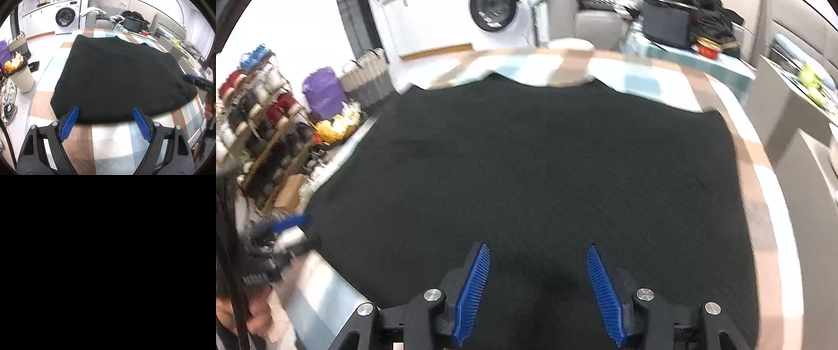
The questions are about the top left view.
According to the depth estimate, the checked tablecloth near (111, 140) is 124 mm from the camera.
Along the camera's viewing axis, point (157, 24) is 1909 mm out.
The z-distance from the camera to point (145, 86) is 185 mm.
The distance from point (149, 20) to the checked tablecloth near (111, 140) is 3347 mm.
